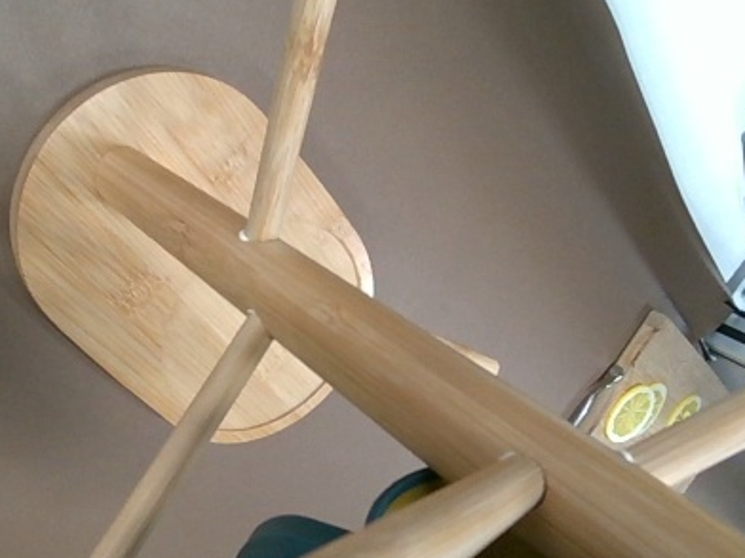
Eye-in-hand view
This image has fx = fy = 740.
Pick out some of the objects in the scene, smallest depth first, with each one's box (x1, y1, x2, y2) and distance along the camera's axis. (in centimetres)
1. wooden cutting board: [11, 68, 372, 442], 33.4 cm
2. wooden cutting board: [583, 311, 728, 450], 64.4 cm
3. lemon slice: [604, 383, 667, 444], 66.0 cm

